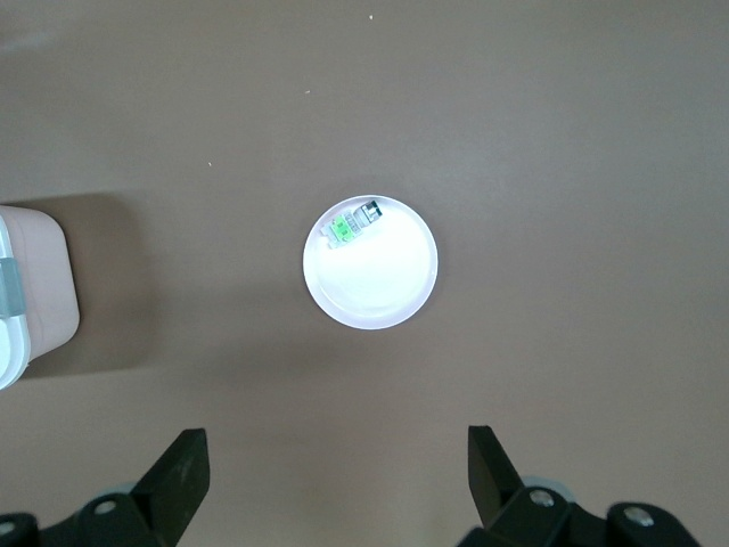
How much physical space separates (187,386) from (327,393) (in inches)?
8.16

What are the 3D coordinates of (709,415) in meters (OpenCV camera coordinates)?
(0.494, 0.202, 0.631)

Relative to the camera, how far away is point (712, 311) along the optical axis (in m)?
0.614

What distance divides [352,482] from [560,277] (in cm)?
42.7

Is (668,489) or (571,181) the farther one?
(668,489)

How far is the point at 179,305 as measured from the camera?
63.3cm

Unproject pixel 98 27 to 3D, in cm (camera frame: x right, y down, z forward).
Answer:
(-36.4, -33.5, 59.2)

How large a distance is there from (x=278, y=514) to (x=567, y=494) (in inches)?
17.14

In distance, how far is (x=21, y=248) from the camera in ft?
1.675

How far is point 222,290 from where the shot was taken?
2.063 ft

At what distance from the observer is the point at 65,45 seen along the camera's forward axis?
1.953ft

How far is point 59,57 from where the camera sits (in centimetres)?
59.7

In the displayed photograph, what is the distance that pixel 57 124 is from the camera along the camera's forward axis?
0.608 meters

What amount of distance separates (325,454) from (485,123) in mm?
524

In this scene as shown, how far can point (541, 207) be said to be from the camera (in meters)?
0.604
